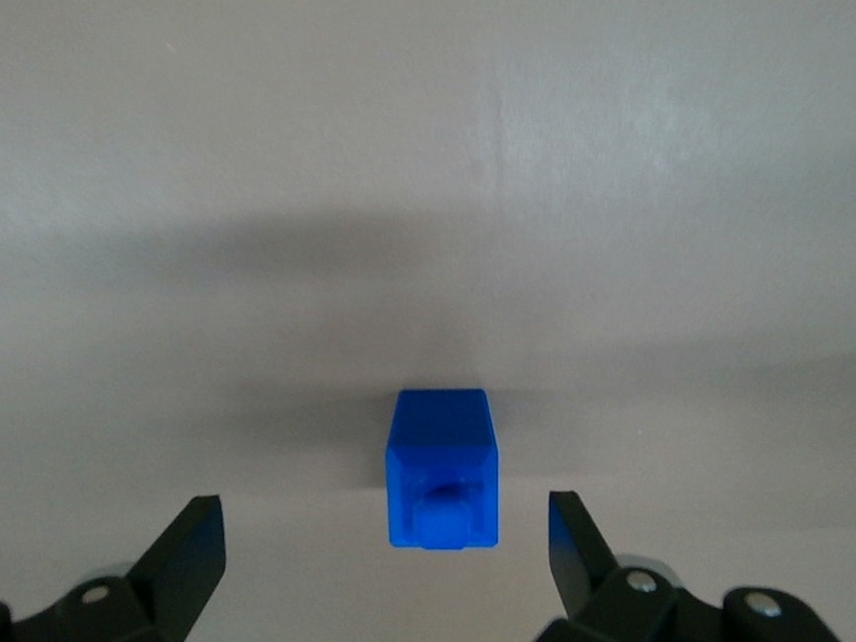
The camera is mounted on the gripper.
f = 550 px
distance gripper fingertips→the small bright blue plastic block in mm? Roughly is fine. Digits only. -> 71
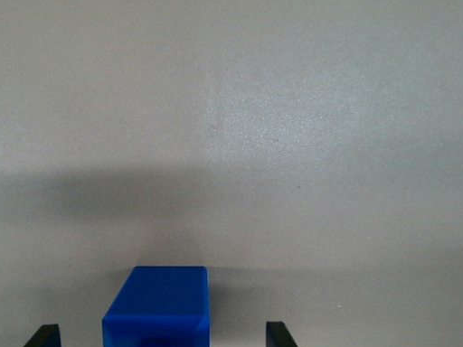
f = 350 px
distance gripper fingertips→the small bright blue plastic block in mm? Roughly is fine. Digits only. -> 8
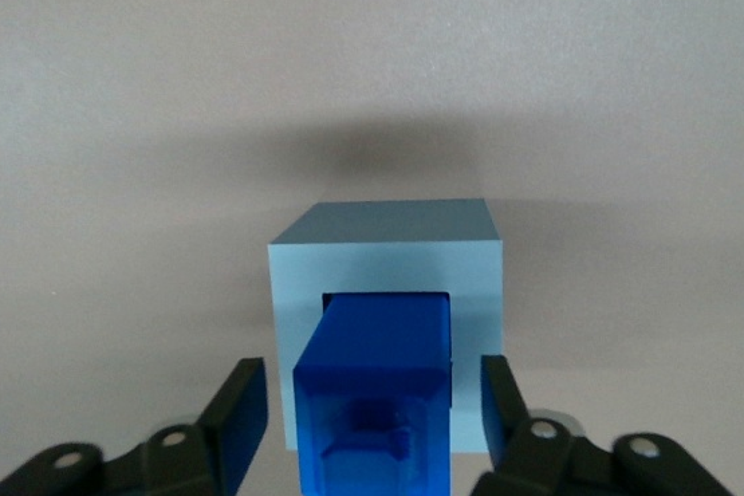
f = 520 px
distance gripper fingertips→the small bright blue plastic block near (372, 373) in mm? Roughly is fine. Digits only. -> 11
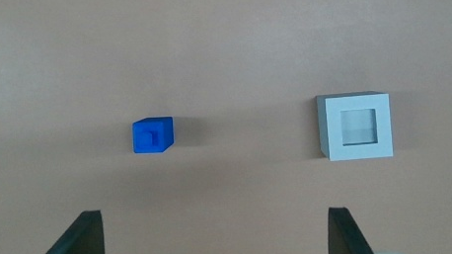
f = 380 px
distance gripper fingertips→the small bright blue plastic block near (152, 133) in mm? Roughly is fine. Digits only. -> 430
